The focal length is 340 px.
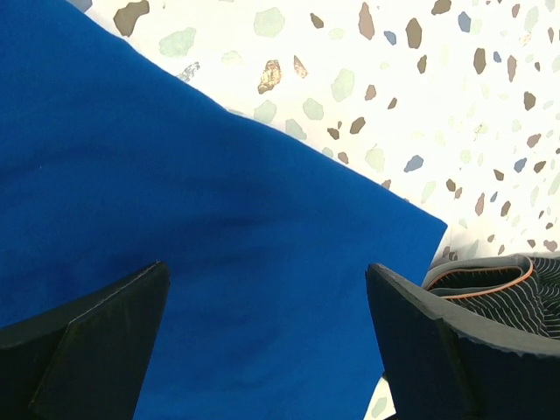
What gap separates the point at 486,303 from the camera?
27.4 centimetres

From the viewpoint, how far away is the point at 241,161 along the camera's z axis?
184mm

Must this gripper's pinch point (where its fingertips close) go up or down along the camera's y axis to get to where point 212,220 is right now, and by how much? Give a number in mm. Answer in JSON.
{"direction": "up", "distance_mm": 20}

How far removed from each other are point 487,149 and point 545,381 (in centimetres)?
28.6

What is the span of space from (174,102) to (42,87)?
53 mm

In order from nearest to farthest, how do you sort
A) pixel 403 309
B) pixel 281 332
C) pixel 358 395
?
pixel 403 309, pixel 281 332, pixel 358 395

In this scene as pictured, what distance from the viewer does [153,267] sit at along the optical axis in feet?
0.435

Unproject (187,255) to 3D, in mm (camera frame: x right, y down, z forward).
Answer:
(-52, 23, 181)

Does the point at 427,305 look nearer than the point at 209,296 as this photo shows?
Yes

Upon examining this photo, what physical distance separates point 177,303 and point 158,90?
109 mm

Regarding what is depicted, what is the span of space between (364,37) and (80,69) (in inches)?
6.32

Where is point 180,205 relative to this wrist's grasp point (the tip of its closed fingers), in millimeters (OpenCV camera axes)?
(-46, -28, 26)

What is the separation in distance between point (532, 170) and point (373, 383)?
0.253 m

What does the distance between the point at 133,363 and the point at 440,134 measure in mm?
251

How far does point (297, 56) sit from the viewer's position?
0.642ft

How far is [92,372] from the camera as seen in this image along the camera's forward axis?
0.287 feet

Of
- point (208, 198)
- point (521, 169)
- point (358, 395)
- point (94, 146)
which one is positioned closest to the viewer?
point (94, 146)

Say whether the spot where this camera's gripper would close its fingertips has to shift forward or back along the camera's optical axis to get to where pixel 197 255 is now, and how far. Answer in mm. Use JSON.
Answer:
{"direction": "forward", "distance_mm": 35}

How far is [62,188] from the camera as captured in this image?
0.491 ft

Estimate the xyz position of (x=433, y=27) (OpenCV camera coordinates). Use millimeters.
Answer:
(103, -128, 234)

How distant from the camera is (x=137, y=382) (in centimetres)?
11.5

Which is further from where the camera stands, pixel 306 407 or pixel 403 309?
pixel 306 407

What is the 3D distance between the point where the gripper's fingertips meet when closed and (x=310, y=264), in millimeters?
68

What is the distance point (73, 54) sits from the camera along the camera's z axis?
14.2cm

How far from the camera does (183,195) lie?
174 mm

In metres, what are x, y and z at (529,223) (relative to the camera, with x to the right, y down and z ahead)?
(0.249, 0.011, 0.344)

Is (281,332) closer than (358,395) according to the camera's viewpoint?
Yes
